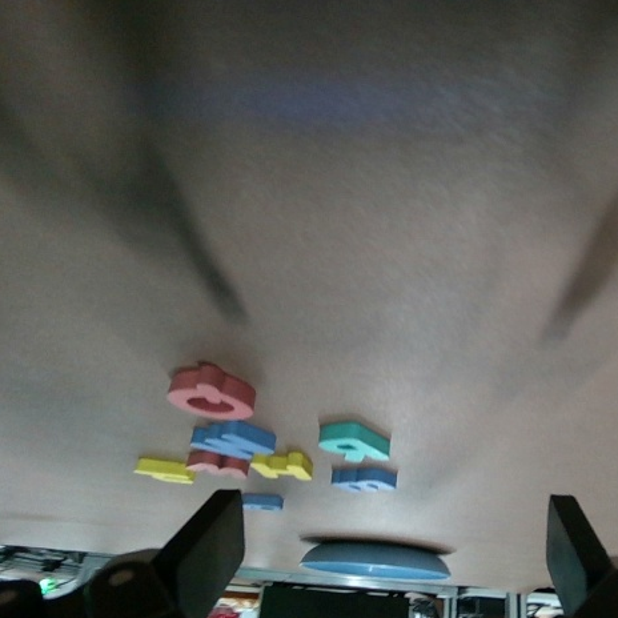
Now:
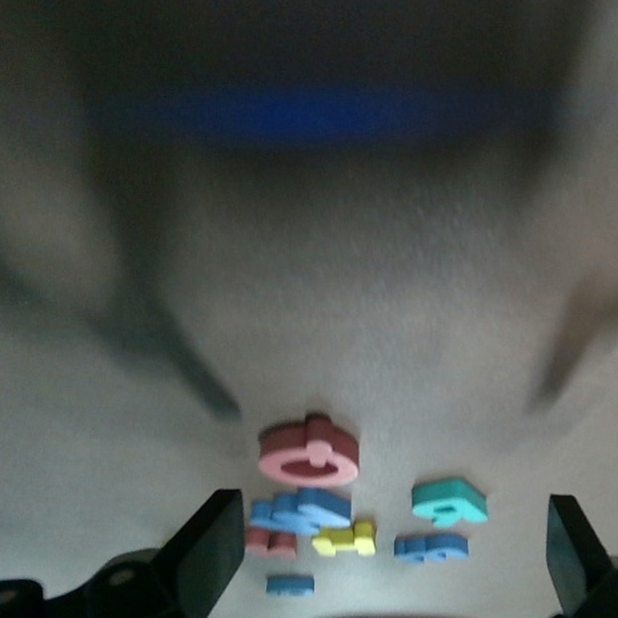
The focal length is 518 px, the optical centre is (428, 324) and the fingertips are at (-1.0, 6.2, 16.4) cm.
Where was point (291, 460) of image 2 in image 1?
[192, 396]
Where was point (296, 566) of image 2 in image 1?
[252, 485]
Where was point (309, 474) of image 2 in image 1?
[211, 409]
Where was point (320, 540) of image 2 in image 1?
[257, 464]
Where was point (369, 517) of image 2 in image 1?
[297, 448]
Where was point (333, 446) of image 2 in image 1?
[220, 389]
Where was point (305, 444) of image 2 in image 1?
[196, 386]
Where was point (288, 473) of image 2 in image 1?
[194, 407]
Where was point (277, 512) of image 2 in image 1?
[208, 438]
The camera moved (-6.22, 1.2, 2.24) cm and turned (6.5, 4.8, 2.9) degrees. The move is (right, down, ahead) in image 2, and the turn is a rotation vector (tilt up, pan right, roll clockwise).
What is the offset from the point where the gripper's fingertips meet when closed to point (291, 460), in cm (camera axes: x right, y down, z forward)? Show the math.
Match in image 1: (192, 396)
Lens distortion: small
With the camera's turn undone = (192, 396) rotated by (-6.5, -4.8, -2.9) degrees = (136, 476)
Parallax in x = 136 - 291 = -155 px
Pixels from centre = 136 - 428 = -292 px
Depth = (focal length * move right - pixels from centre * move ahead) / parallax = (518 * (-6.22) - (-292) * 2.24) / (-155) = (-3221.96 - (-654.08)) / (-155) = -2567.88 / (-155) = 16.6 cm
Right of the camera = (x - centre x) * depth / focal length = (291 - 428) * 16.6 / 518 = -4.4 cm
Down from the camera = (y - centre y) * depth / focal length = (460 - 324) * 16.6 / 518 = 4.4 cm
From the fingertips = (right, down, depth) - fingertips = (-4.4, 4.4, 16.6) - (-1.0, 6.2, 16.4) = (-3.4, -1.8, 0.2) cm
Between the fingers? no
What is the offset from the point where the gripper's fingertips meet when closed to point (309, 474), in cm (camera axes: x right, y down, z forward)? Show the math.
Match in image 1: (211, 409)
Lens distortion: small
With the camera's turn undone = (211, 409) rotated by (-6.5, -4.8, -2.9) degrees = (158, 488)
Parallax in x = 158 - 309 = -151 px
Pixels from centre = 158 - 428 = -270 px
Depth = (focal length * move right - pixels from centre * move ahead) / parallax = (518 * (-6.22) - (-270) * 2.24) / (-151) = (-3221.96 - (-604.8)) / (-151) = -2617.16 / (-151) = 17.3 cm
Right of the camera = (x - centre x) * depth / focal length = (309 - 428) * 17.3 / 518 = -4.0 cm
Down from the camera = (y - centre y) * depth / focal length = (474 - 324) * 17.3 / 518 = 5.0 cm
From the fingertips = (right, down, depth) - fingertips = (-4.0, 5.0, 17.3) - (-1.0, 6.2, 16.4) = (-3.0, -1.2, 0.9) cm
Between the fingers? maybe
